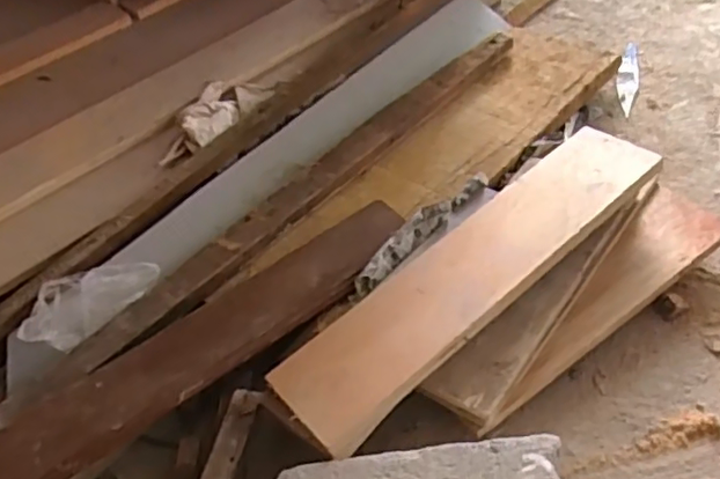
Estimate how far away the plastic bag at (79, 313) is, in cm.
73.7
